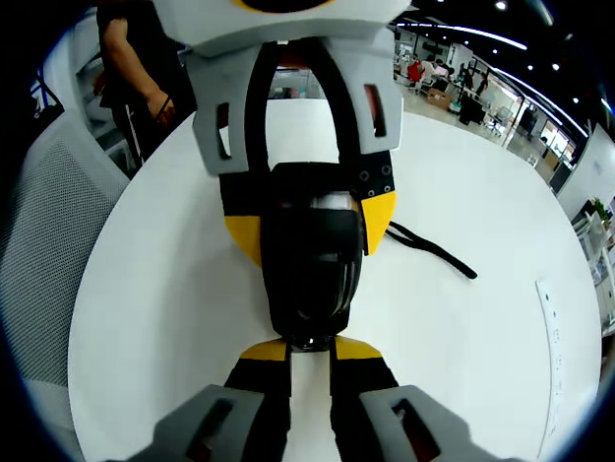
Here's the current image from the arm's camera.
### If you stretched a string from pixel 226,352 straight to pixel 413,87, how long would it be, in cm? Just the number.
532.2

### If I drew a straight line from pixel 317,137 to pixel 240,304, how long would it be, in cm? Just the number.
24.3

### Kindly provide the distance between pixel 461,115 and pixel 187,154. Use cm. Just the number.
461.6

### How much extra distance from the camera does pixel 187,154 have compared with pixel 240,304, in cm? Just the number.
12.1

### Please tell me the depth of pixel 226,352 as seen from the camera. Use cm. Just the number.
11.4

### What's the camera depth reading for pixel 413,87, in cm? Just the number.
343.6

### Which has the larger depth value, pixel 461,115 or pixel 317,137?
pixel 461,115

